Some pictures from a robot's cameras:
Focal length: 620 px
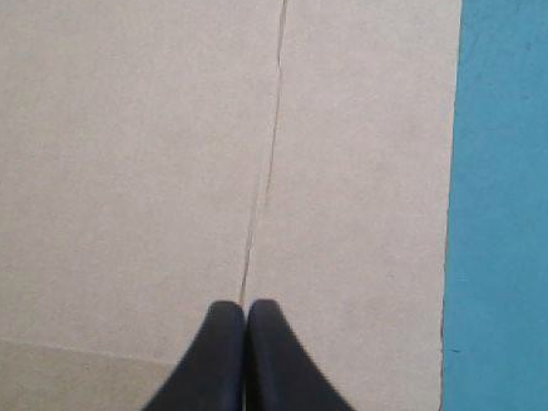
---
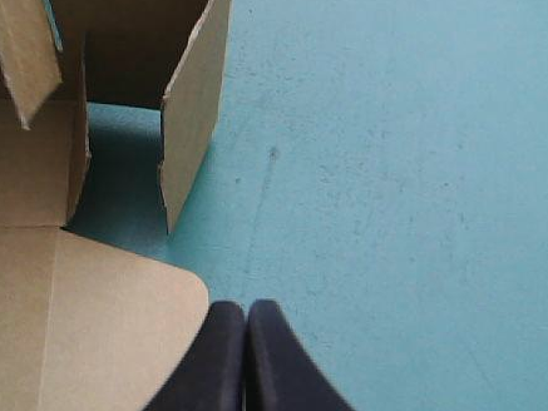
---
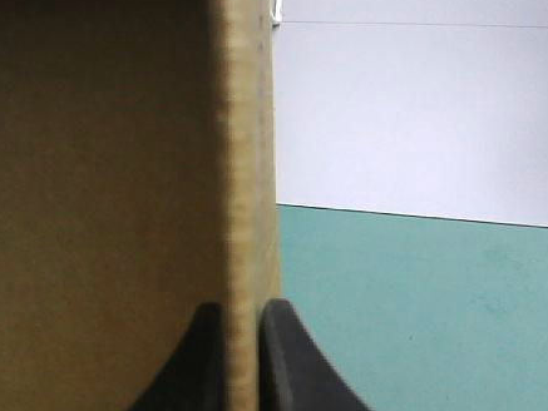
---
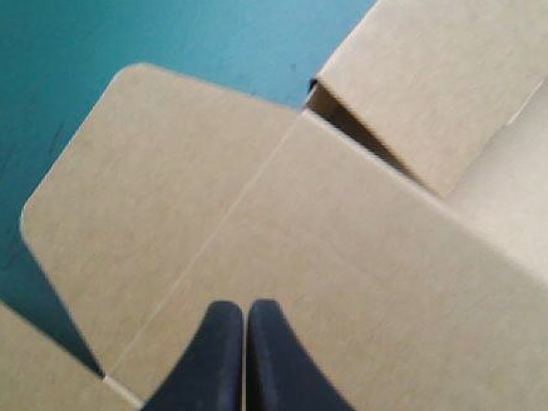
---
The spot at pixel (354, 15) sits 43.9 centimeters from the camera.
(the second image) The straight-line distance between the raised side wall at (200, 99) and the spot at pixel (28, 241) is 15.1 centimeters.
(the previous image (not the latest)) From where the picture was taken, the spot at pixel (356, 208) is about 64.5 centimeters away.
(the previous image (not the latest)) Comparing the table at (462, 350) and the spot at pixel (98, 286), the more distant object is the table at (462, 350).
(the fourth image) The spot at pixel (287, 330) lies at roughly 10.4 centimeters from the camera.
